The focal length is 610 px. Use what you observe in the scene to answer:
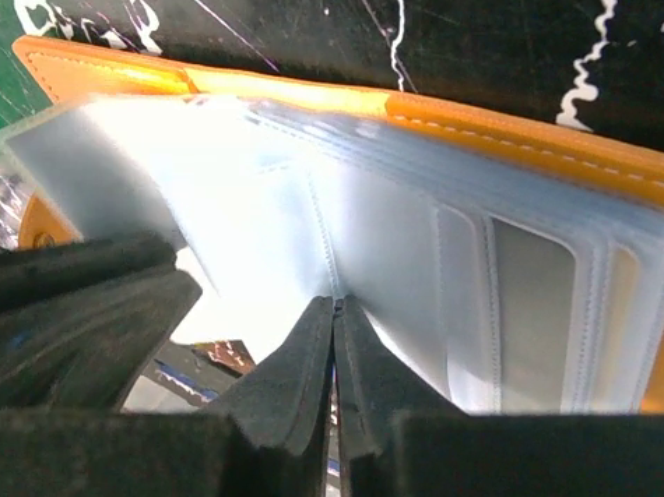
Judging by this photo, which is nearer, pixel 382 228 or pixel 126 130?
pixel 382 228

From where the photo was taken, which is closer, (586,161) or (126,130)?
(586,161)

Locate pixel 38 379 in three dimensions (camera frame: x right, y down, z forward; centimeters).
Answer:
(-5.7, 2.5, 11.9)

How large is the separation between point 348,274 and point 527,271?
0.05m

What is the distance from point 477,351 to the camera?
119mm

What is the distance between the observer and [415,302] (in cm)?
11.9

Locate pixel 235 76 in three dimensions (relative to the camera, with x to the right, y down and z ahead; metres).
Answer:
(-0.018, -0.031, 0.110)

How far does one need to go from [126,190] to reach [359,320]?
0.07 m

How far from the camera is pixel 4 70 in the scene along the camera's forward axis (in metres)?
0.18

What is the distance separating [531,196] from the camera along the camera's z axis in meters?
0.08

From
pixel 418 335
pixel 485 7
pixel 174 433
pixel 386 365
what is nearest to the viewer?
pixel 174 433

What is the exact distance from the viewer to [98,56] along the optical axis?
5.06 inches

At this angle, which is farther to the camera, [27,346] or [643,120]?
[27,346]

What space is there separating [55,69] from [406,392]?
11.3 cm

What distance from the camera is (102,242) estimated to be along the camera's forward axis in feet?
0.48

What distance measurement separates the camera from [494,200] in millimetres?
86

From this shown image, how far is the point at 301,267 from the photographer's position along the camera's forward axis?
14.1 centimetres

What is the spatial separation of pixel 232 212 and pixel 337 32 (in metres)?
0.06

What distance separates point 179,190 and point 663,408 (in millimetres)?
111

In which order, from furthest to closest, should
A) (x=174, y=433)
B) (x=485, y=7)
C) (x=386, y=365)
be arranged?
(x=386, y=365), (x=485, y=7), (x=174, y=433)

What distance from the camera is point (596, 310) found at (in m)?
0.09

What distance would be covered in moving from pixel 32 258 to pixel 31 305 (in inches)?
0.40

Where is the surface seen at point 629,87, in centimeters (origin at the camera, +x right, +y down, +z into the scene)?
(3.7, -2.0, 7.3)
